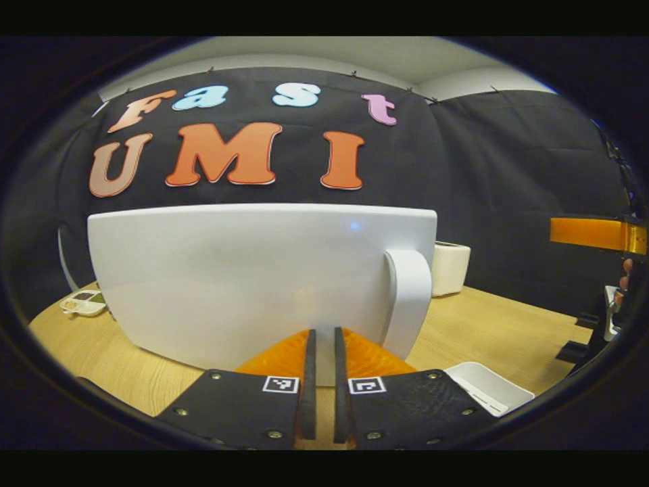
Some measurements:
How far is the spot at pixel (366, 354) from where the picture was taken? (Unit: metres) Return JSON.
=> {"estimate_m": 0.107}
the depth at the spot at pixel (278, 329)? (Unit: metres) Return JSON.
=> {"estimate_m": 0.149}
Checking: how far is the spot at pixel (178, 279) from my camera right now? (Unit: metres) Return JSON.
=> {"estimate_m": 0.135}
I'd like the distance from the camera to the spot at pixel (321, 314). (Unit: metres) Return JSON.
=> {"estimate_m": 0.148}
Can you tell how far the spot at pixel (247, 293) is from the camera? (Unit: metres) Return JSON.
=> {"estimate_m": 0.140}
How far off is the spot at pixel (289, 189) from the spot at pixel (247, 293)? (Unit: metres) Return JSON.
=> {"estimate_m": 0.558}
How far away from the viewer does the spot at pixel (310, 281) sit? (Unit: metres) Return JSON.
=> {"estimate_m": 0.140}
How distant is the spot at pixel (310, 281) from the spot at pixel (278, 329)? (Unit: metres) Return JSON.
=> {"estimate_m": 0.052}
